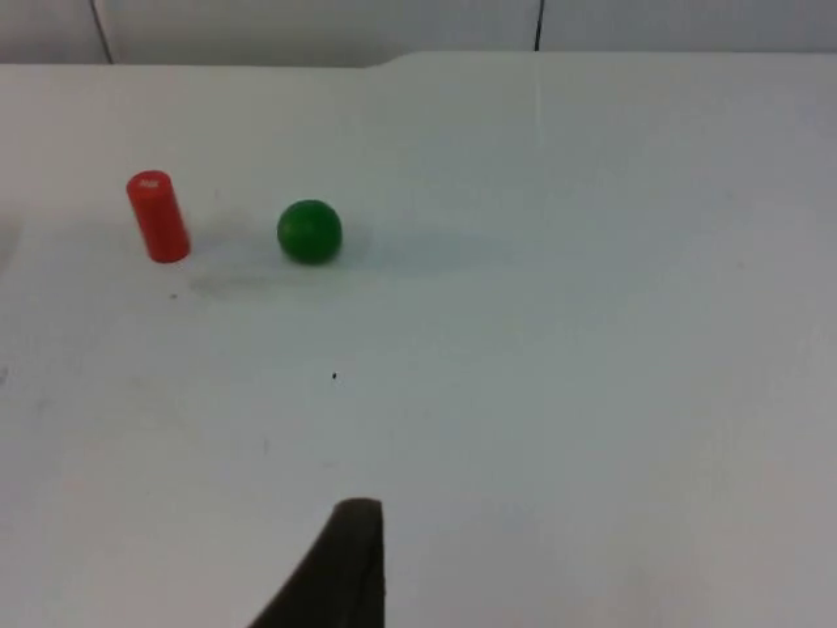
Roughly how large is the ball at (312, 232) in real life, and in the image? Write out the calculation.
Physical span ≈ 4.3 cm
Edges: (277, 232), (341, 232)
Span in pixels = 341 − 277 = 64 px
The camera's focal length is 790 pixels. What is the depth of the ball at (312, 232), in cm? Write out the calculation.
Depth = focal length × physical span ÷ span in pixels = 790 × 4.3 ÷ 64 = 53.1 cm
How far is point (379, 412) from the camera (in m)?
0.471
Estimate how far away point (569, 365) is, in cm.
49.4
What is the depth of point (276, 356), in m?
0.499
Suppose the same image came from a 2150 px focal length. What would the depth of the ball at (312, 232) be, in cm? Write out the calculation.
Depth = focal length × physical span ÷ span in pixels = 2150 × 4.3 ÷ 64 = 144.5 cm
